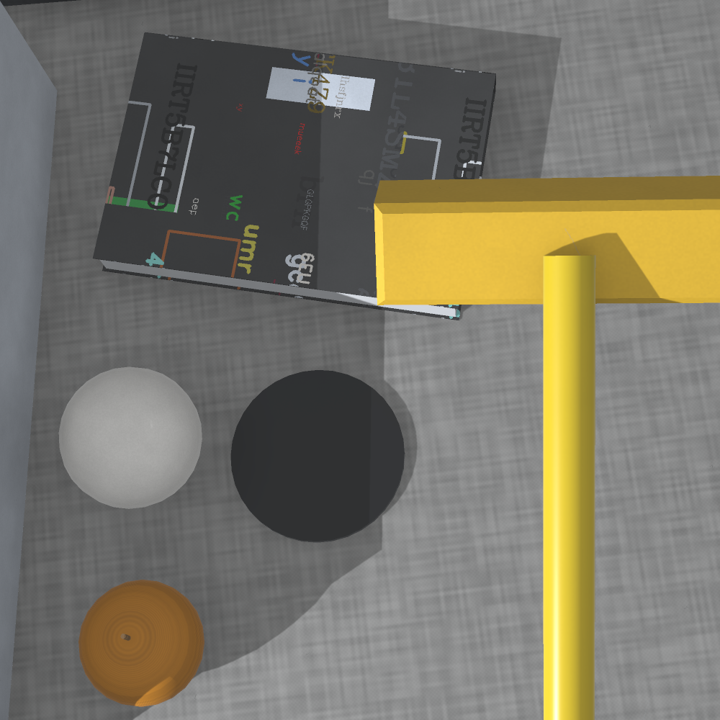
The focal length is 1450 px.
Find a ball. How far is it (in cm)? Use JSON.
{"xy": [130, 437], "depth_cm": 71.3}
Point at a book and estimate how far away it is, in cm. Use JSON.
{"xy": [279, 164], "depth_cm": 79.8}
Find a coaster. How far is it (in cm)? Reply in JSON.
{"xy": [317, 456], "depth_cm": 77.1}
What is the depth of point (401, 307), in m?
0.79
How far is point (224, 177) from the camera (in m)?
0.80
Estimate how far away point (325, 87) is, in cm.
80.9
